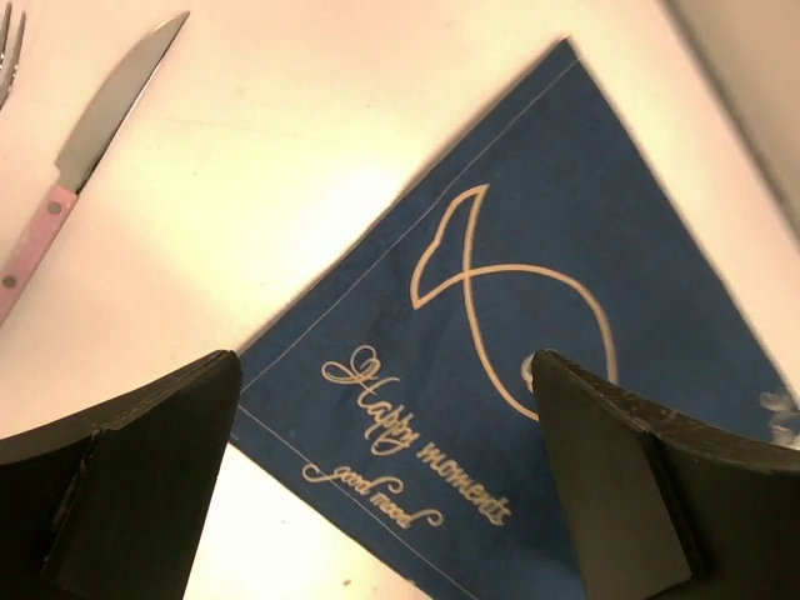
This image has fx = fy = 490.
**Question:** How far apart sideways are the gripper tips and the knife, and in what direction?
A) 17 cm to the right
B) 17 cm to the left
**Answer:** B

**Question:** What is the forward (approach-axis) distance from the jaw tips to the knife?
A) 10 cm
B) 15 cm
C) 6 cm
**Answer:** B

